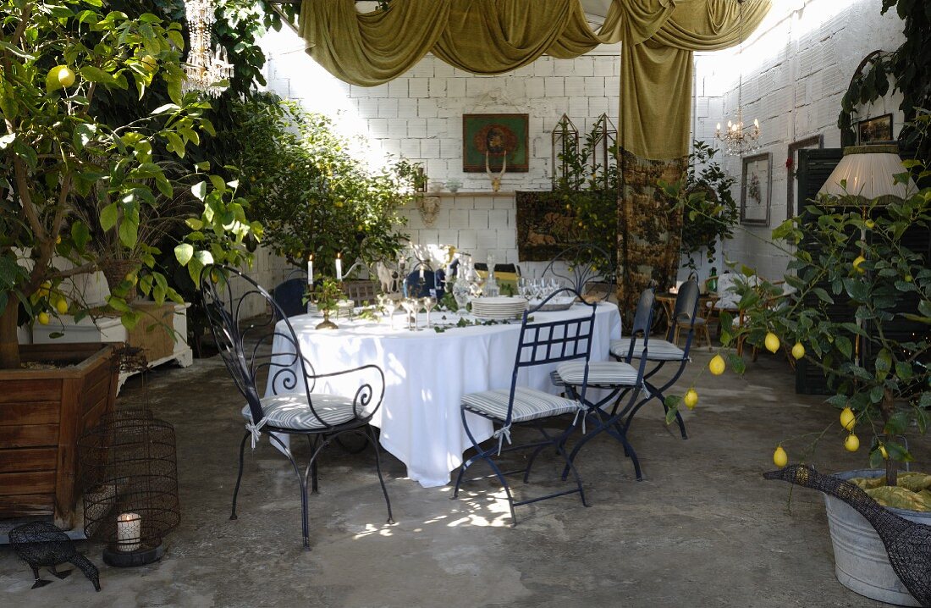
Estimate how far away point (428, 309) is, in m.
4.613
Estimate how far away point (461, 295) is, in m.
4.988
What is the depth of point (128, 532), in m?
3.330
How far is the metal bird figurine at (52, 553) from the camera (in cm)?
323.2
